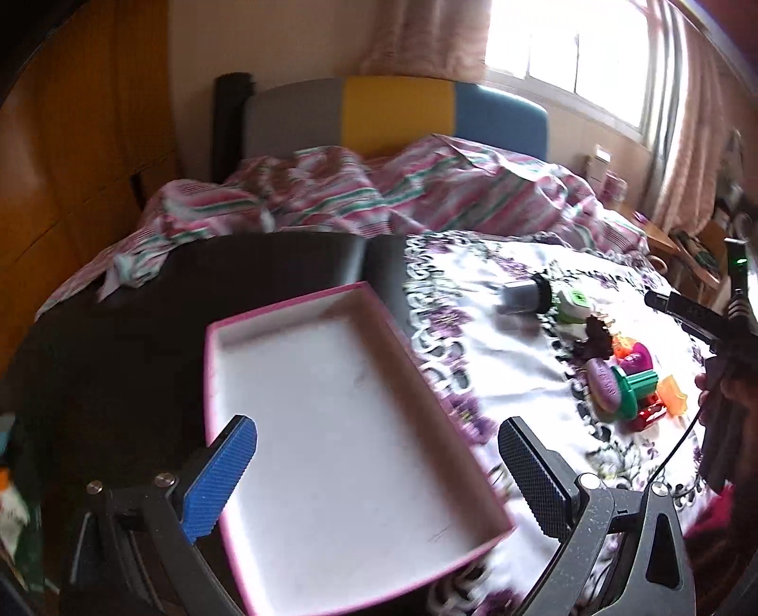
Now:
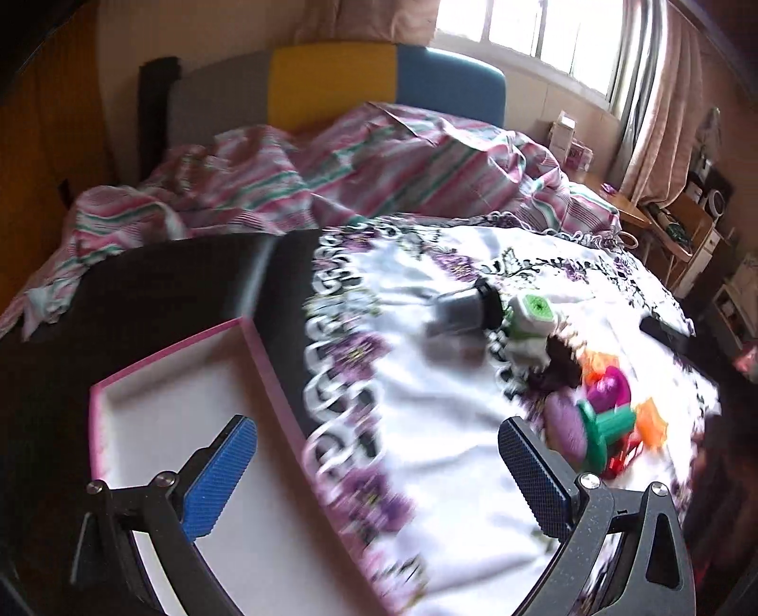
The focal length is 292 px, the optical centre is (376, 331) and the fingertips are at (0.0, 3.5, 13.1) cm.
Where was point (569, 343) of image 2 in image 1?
[602, 319]
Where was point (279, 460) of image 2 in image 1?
[394, 385]
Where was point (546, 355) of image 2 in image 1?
[585, 334]
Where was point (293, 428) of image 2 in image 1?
[409, 361]
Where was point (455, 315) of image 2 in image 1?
[518, 299]
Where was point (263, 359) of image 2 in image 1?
[386, 311]
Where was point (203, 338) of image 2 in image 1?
[323, 295]
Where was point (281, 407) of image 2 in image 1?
[405, 344]
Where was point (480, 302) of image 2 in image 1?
[537, 289]
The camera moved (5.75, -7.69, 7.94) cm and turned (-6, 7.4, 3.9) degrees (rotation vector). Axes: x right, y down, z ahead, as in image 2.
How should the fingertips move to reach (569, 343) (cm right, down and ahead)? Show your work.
Same point in image 1: (602, 319)
Lens distortion: too large to triangulate
Depth: about 24.1 cm
Right of the camera: about 19.0 cm
Down from the camera: about 1.1 cm
Offset = (right, down, depth) - fingertips = (19.0, 1.1, 24.1) - (0.0, 3.5, 13.1) = (19.0, -2.4, 11.0) cm
Would closing now pinch that exact spot? no
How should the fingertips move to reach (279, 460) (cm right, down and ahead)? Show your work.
Same point in image 1: (394, 385)
Lens distortion: too large to triangulate
Depth: about 19.9 cm
Right of the camera: about -7.4 cm
Down from the camera: about 9.9 cm
Offset = (right, down, depth) - fingertips = (-7.4, 9.9, 19.9) - (0.0, 3.5, 13.1) = (-7.4, 6.4, 6.8) cm
Would closing now pinch that exact spot? no
